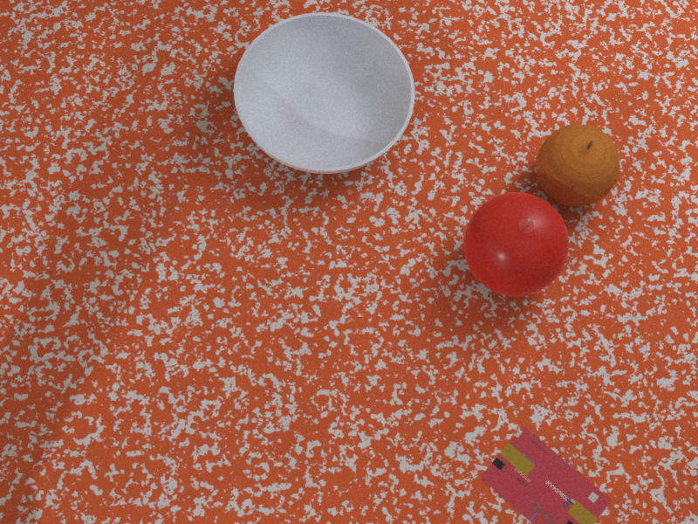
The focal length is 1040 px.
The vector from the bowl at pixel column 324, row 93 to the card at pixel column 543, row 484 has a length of 37.3 centimetres.
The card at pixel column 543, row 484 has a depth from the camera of 79.3 centimetres.
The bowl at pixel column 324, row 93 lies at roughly 90.0 centimetres from the camera.
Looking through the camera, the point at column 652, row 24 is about 95.0 centimetres away.
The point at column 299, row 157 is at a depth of 86.9 centimetres.
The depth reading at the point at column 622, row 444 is 80.9 centimetres.
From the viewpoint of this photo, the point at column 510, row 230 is 78.7 centimetres away.
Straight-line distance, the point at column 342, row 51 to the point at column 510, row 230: 23.4 centimetres.
